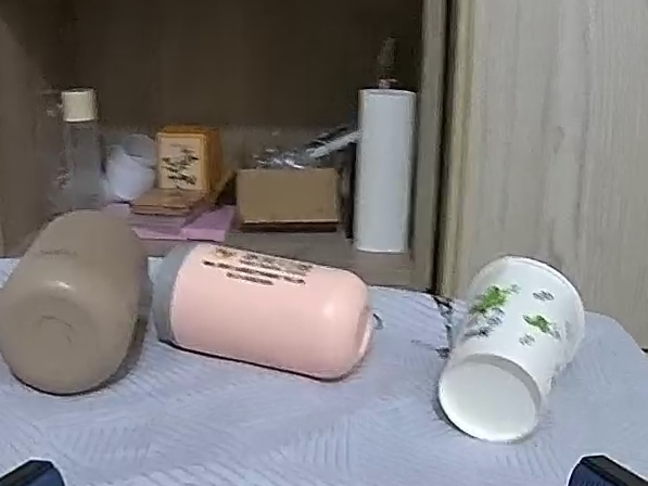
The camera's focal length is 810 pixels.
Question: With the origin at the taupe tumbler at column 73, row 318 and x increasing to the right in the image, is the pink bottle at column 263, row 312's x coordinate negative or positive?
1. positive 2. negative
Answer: 1.

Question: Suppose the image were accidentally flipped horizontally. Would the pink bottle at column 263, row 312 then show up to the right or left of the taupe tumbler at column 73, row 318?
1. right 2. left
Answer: 2.

